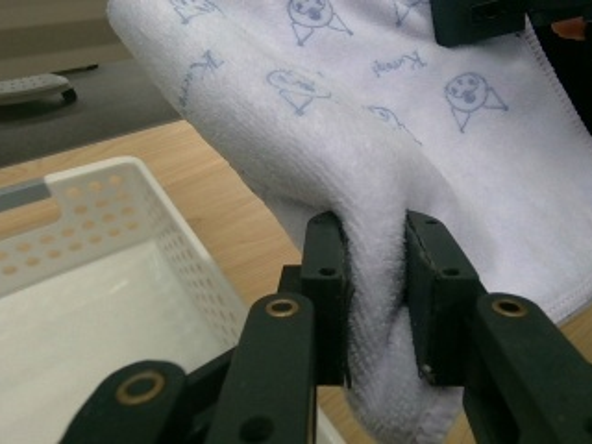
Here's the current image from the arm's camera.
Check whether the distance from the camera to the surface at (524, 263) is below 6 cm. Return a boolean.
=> false
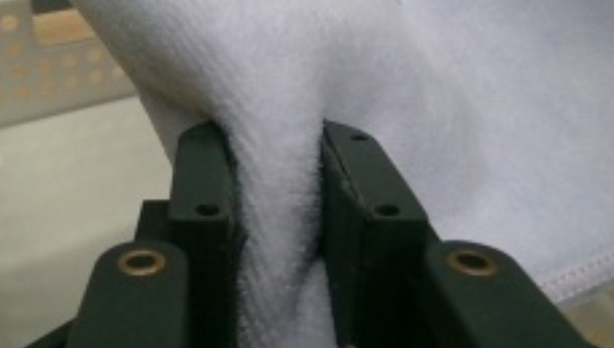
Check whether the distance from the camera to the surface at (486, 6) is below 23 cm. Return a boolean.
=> true
